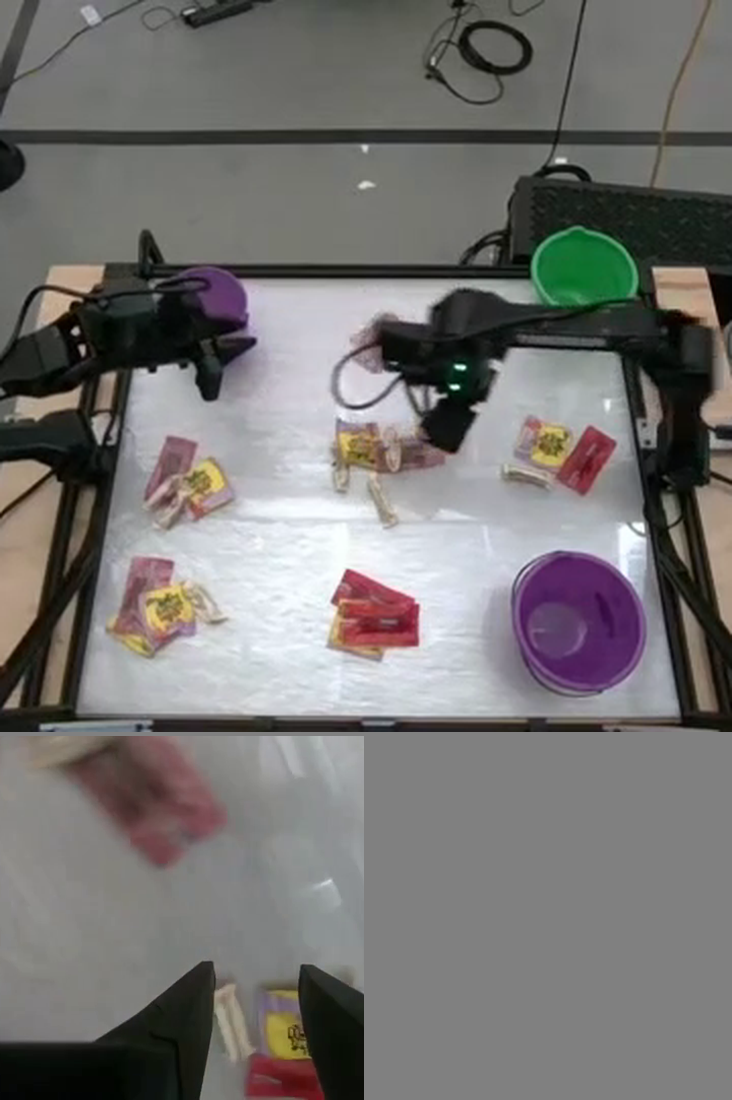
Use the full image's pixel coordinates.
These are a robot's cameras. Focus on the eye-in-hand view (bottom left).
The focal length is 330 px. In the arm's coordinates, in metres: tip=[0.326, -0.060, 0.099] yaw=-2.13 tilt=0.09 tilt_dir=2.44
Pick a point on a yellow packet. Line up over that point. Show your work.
Yellow packet: pixel (280, 1030)
Going straight down, the gripper lands at: (248, 875)
Gap right in the picture ≈ 0.029 m
Gap up in the picture ≈ -0.127 m
Picture right, in the arm's axes = (cos(yaw), sin(yaw)) = (cos(-2.13), sin(-2.13)) = (-0.531, -0.848)
Picture up, in the arm's axes = (-sin(yaw), cos(yaw)) = (0.848, -0.531)
Move = gap right × picture right + gap up × picture up = 0.029 × (-0.531, -0.848) + (-0.127) × (0.848, -0.531) = (-0.123, 0.043) m
New position = tip + move = (0.326, -0.060) + (-0.123, 0.043) = (0.203, -0.017) m
Length of the move = √((-0.123)² + 0.043²) = 0.130 m
Already lined up (within 0.02 m)? 0.130 ≥ 0.02, so no
